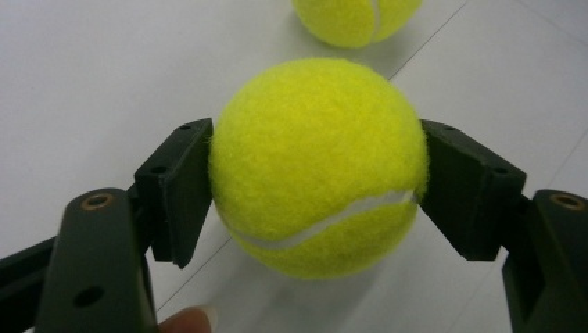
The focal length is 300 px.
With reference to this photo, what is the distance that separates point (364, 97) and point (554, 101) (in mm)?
144

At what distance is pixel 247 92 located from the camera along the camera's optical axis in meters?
0.088

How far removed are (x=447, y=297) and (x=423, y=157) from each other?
0.074m

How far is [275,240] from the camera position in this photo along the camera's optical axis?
82 mm

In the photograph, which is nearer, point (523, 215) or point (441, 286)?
point (523, 215)

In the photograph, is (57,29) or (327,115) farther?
(57,29)

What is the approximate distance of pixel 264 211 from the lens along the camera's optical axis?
0.263ft

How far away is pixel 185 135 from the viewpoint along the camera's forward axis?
3.72 inches

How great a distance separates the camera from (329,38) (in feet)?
0.473

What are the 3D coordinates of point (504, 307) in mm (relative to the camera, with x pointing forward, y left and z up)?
(126, -89, -59)

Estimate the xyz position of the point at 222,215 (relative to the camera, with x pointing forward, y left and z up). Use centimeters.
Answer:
(9.3, 2.2, -1.5)

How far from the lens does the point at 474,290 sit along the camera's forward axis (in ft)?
0.419

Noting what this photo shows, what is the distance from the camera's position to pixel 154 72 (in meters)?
0.155

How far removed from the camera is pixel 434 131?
0.099m

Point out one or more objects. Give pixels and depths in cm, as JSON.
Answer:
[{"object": "yellow tennis ball", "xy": [318, 163], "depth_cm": 7.5}, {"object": "white table", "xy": [104, 68], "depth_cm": 15.5}]

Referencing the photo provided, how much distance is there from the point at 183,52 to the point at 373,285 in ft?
0.487

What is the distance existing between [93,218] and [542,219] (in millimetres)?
99

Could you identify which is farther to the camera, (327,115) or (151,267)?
(151,267)
